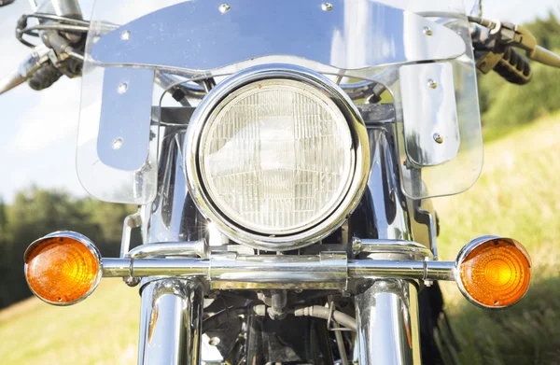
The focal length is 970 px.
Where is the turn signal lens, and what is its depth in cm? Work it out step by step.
Location: (63, 268)
Edge pixels: (25, 272), (100, 264)
Size in the image = sqrt((100 - 25)^2 + (272 - 264)^2) = 75 px
Physical size ≈ 7.9 cm
Depth = focal length * physical size / size in the image = 970 * 7.9 / 75 = 102.2 cm
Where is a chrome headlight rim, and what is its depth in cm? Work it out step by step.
Location: (301, 232)
Edge pixels: (212, 91), (339, 225)
Size in the image = sqrt((339 - 212)^2 + (225 - 91)^2) = 185 px
Physical size ≈ 19.3 cm
Depth = focal length * physical size / size in the image = 970 * 19.3 / 185 = 101.2 cm
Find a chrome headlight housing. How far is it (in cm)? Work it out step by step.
Location: (277, 156)
Edge pixels: (270, 64), (283, 249)
Size in the image = sqrt((283 - 270)^2 + (249 - 64)^2) = 185 px
Physical size ≈ 19.6 cm
Depth = focal length * physical size / size in the image = 970 * 19.6 / 185 = 102.8 cm
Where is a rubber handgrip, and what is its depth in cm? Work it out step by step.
Location: (514, 67)
Edge pixels: (502, 57), (529, 80)
Size in the image = sqrt((529 - 502)^2 + (80 - 57)^2) = 35 px
Physical size ≈ 5.7 cm
Depth = focal length * physical size / size in the image = 970 * 5.7 / 35 = 158.0 cm
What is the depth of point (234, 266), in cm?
101.5
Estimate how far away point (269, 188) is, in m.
1.027
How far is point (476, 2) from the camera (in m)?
1.470
